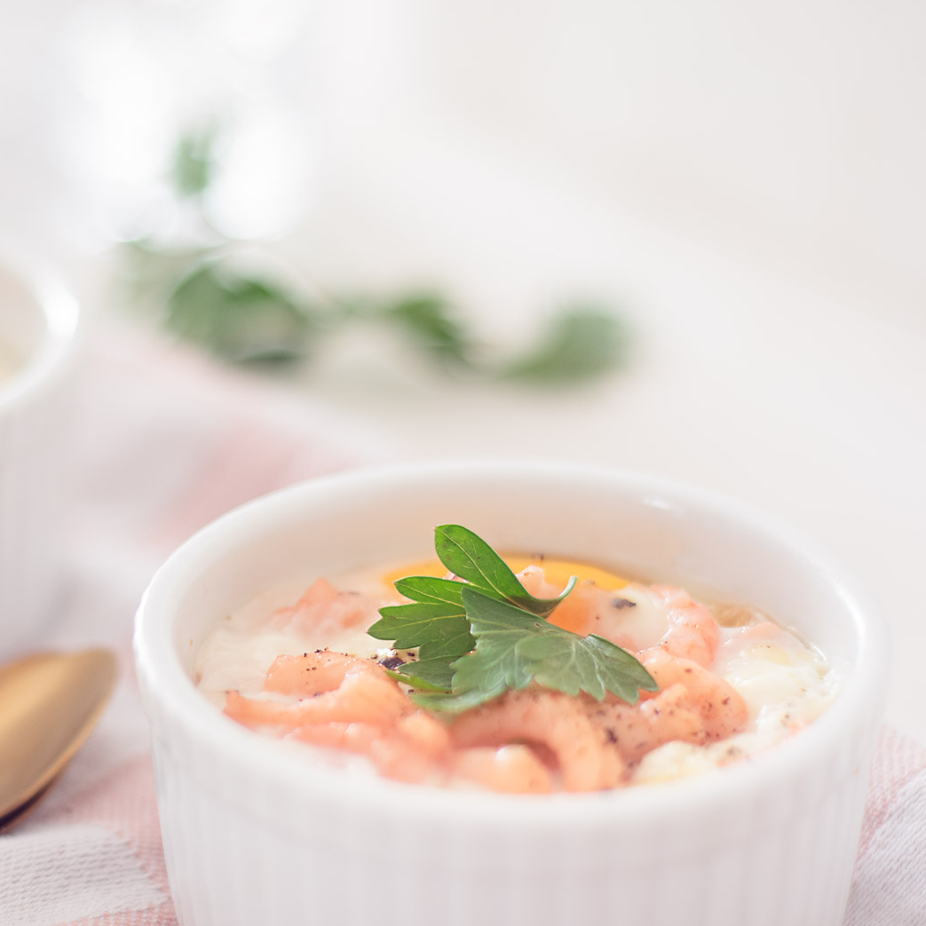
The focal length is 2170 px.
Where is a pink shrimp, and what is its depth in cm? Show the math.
Position in the image: (327, 697)
Endpoints: (225, 707), (400, 689)
Span in pixels = √((400 - 225)² + (707 - 689)²) = 176 px
Real span ≈ 2.2 cm
Distance = focal length · real span / span in pixels = 2170 · 2.2 / 176 = 27.1 cm
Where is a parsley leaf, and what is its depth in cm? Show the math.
Position in the image: (494, 635)
Endpoints: (390, 605), (653, 688)
Span in pixels = √((653 - 390)² + (688 - 605)²) = 276 px
Real span ≈ 3.4 cm
Distance = focal length · real span / span in pixels = 2170 · 3.4 / 276 = 26.7 cm
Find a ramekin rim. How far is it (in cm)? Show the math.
Position in the image: (491, 803)
Endpoints: (139, 670), (885, 676)
Span in pixels = √((885 - 139)² + (676 - 670)²) = 746 px
Real span ≈ 8.6 cm
Distance = focal length · real span / span in pixels = 2170 · 8.6 / 746 = 25.0 cm
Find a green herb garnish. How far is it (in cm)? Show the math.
Position in the image: (312, 318)
Endpoints: (124, 246), (616, 366)
Span in pixels = √((616 - 124)² + (366 - 246)²) = 506 px
Real span ≈ 10.5 cm
Distance = focal length · real span / span in pixels = 2170 · 10.5 / 506 = 45.0 cm
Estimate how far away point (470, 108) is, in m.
0.598
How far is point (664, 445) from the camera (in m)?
0.421
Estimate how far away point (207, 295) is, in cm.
44.4
